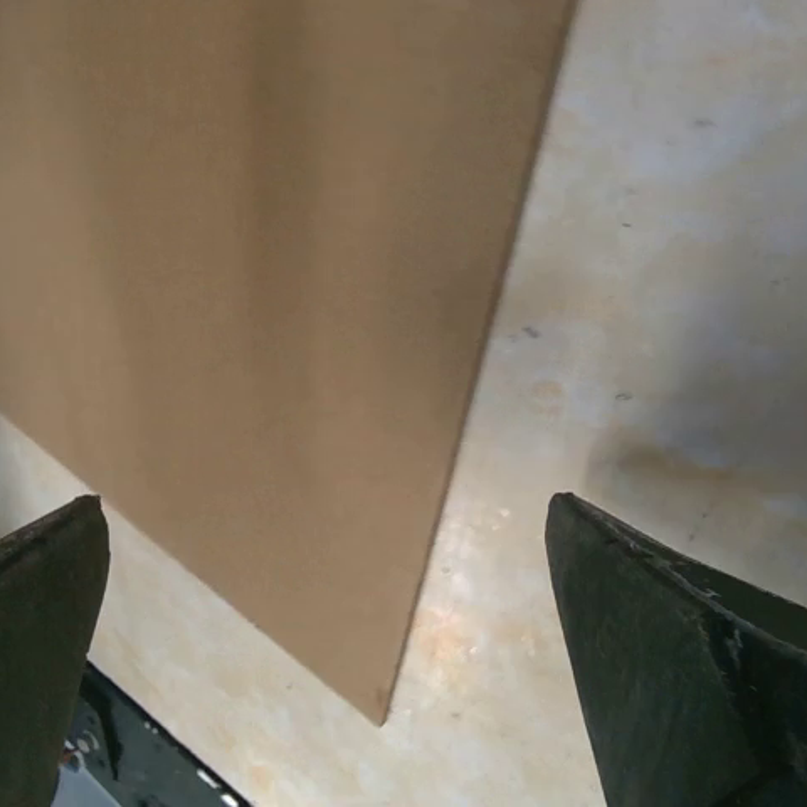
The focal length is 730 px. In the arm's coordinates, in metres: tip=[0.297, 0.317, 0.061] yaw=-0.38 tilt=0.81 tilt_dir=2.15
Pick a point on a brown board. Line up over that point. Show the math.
Brown board: pixel (210, 184)
Going straight down, the gripper lands at: (436, 441)
Error right in the picture ≈ -0.072 m
Error up in the picture ≈ 0.053 m
Picture right, in the arm's axes = (cos(yaw), sin(yaw)) = (cos(-0.38), sin(-0.38)) = (0.929, -0.371)
Picture up, in the arm's axes = (-sin(yaw), cos(yaw)) = (0.371, 0.929)
Move = error right × picture right + error up × picture up = -0.072 × (0.929, -0.371) + 0.053 × (0.371, 0.929) = (-0.047, 0.076) m
New position = tip + move = (0.297, 0.317) + (-0.047, 0.076) = (0.250, 0.393) m
Distance to move = √((-0.047)² + 0.076²) = 0.089 m
Lined up to begin with (within 0.02 m)? 0.089 ≥ 0.02, so no
